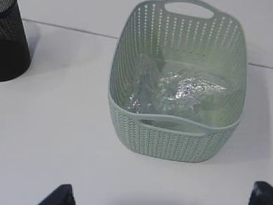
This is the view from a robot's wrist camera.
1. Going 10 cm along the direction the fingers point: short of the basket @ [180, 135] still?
yes
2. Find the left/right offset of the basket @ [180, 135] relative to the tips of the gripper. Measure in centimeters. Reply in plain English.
Relative to the jaws, the side-to-side position of the basket @ [180, 135] is 2.5 cm to the right.
